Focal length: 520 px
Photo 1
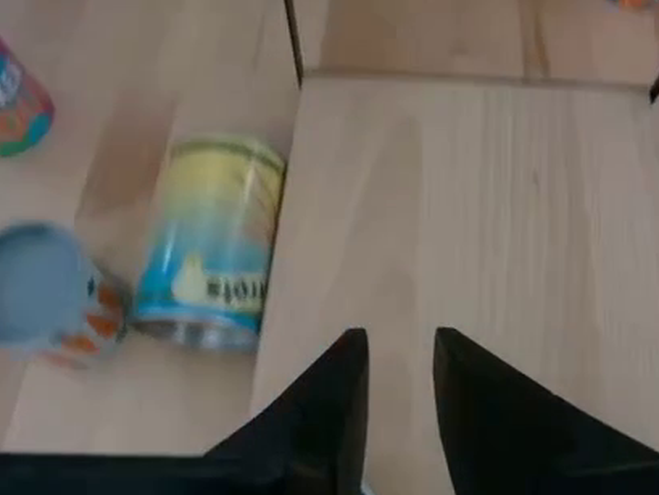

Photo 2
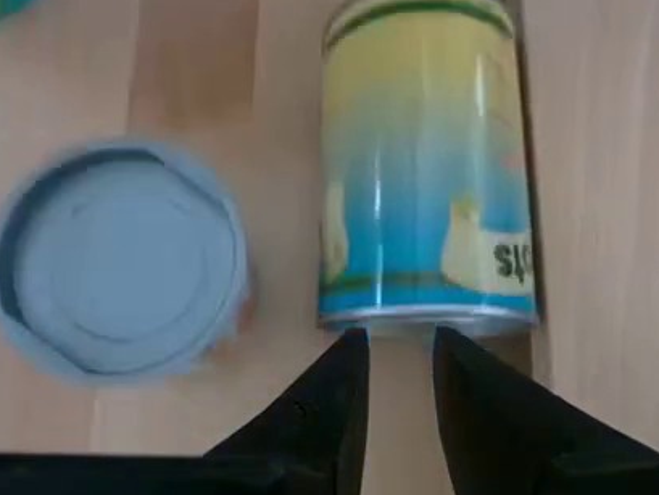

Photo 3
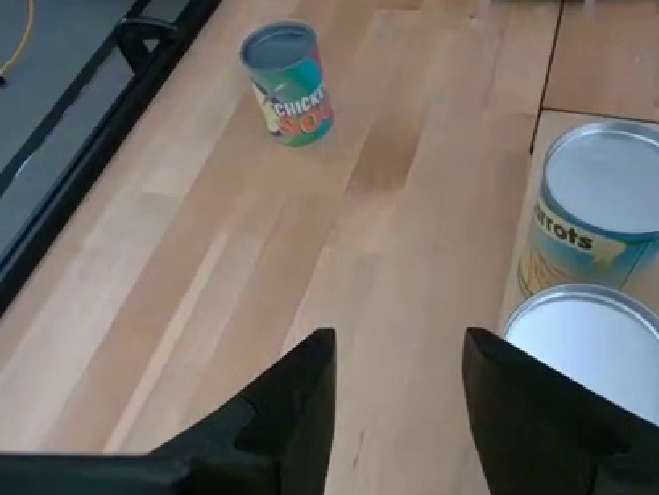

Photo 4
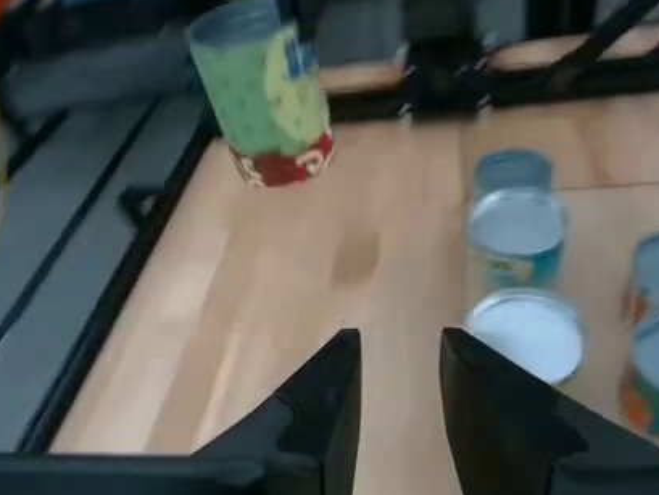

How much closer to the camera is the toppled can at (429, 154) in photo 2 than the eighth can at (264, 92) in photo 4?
3.7 in
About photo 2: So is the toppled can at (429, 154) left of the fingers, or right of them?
Right
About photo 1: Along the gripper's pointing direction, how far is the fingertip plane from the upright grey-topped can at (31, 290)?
Roughly 5.4 in
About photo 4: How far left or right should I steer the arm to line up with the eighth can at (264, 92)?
Left 1.9 in
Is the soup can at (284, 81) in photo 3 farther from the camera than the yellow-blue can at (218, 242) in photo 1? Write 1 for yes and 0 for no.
1
